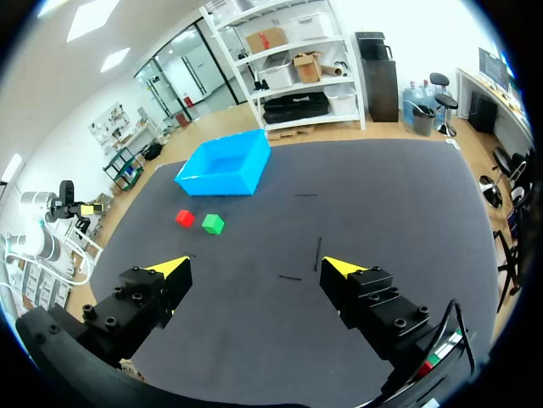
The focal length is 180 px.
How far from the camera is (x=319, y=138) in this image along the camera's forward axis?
65.47 inches

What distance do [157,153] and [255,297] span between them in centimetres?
411.9

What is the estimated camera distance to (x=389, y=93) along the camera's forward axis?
1214 millimetres

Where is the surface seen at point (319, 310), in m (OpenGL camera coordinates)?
(0.078, -0.154, -0.202)

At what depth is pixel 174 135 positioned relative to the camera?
3.932 metres

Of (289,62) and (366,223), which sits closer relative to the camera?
(366,223)

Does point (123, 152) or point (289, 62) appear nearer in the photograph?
point (289, 62)

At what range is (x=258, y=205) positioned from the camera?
1.246 ft

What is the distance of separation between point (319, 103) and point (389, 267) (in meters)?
1.822

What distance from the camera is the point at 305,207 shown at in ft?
1.076

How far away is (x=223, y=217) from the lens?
395 millimetres

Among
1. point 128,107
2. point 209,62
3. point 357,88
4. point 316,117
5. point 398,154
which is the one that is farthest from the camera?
point 128,107

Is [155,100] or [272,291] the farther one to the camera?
[155,100]

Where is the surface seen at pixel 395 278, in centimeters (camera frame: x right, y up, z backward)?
(18.8, -11.2, -18.2)

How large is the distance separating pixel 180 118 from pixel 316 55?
3.658 m

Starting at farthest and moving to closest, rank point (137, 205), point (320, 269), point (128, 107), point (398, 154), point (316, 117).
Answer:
point (128, 107)
point (316, 117)
point (137, 205)
point (398, 154)
point (320, 269)

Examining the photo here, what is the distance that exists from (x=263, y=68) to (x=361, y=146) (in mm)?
1505

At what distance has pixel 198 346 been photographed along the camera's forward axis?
21.2 centimetres

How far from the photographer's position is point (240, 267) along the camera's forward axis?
29.6cm

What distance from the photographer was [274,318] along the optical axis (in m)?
0.217

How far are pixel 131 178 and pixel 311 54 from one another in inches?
155.14

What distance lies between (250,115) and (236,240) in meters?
2.766

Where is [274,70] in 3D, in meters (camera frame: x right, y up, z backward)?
(0.110, 1.142, -1.317)
